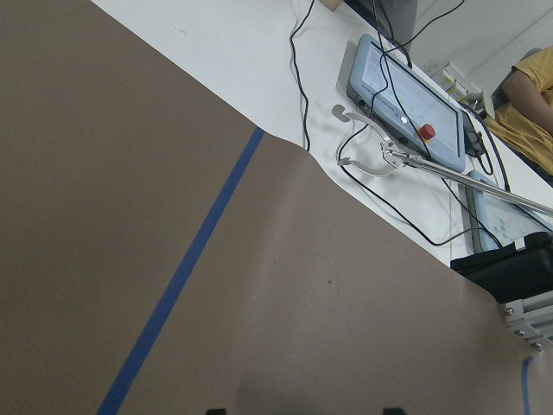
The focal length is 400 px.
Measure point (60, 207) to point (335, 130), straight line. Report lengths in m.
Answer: Somewhere around 0.493 metres.
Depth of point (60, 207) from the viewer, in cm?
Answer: The depth is 26.5 centimetres.
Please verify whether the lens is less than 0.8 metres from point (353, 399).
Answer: yep
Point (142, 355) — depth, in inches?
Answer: The camera is 9.8 inches from point (142, 355).
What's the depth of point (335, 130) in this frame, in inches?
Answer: Looks like 26.5 inches.
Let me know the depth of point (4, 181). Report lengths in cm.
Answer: It's 25.4 centimetres away.
